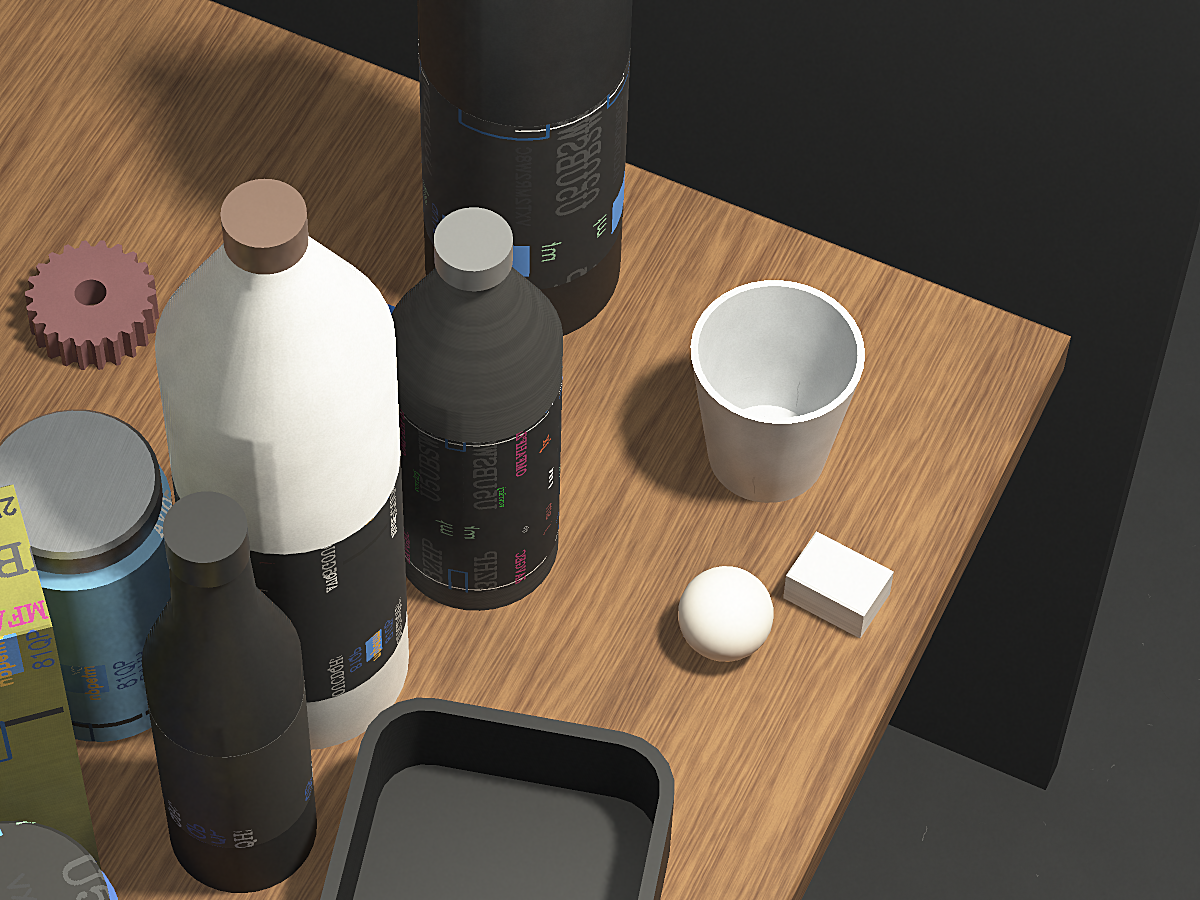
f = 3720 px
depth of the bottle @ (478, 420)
145 cm
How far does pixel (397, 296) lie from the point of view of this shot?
166 cm
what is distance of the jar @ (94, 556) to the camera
141 cm
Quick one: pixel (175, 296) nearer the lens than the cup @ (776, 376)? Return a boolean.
true
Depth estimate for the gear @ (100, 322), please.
163 cm
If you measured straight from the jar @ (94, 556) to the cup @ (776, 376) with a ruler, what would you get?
34 cm
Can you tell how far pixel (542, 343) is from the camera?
145 cm
